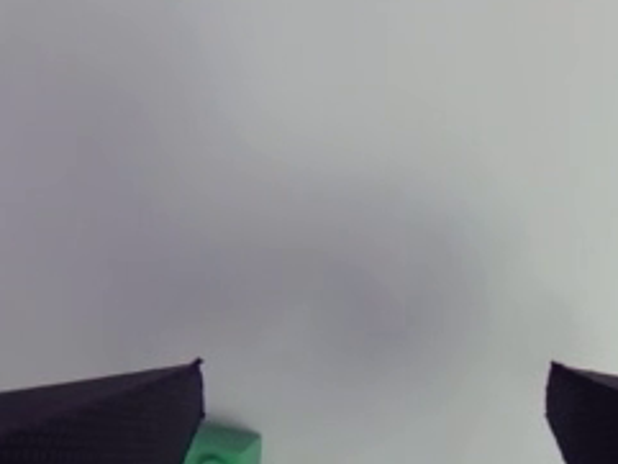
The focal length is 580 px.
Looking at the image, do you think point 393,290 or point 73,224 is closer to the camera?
point 393,290

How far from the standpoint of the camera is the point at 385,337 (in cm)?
21.4

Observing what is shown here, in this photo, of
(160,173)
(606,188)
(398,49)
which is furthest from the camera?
(160,173)

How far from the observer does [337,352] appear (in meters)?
0.218

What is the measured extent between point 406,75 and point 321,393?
127mm

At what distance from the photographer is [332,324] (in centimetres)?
21.9

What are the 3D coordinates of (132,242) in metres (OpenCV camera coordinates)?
(-0.076, 0.004, 0.241)

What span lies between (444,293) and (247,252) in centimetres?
7.8

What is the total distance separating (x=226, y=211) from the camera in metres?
0.231

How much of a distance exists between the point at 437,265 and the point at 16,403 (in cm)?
16.8

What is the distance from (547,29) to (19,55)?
0.248 m

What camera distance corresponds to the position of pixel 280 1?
0.752ft

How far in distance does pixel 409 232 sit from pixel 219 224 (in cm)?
7.5

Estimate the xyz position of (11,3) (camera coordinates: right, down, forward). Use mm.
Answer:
(-162, -119, 266)

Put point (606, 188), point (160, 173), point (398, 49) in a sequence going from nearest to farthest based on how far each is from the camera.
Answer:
point (606, 188) → point (398, 49) → point (160, 173)

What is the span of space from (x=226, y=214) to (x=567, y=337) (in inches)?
5.50

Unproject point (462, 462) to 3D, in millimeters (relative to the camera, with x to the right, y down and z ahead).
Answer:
(57, 89, 205)

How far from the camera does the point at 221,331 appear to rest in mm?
230

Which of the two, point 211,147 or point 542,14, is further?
point 211,147

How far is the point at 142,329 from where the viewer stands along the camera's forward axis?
0.238 m

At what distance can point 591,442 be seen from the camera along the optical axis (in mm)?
84

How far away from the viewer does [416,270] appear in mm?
213

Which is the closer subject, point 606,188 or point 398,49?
point 606,188
